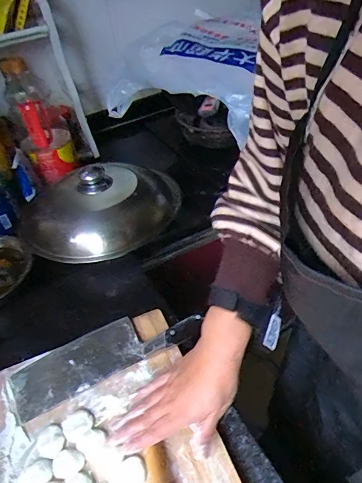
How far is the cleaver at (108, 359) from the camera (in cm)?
53.0
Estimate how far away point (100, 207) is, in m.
0.643
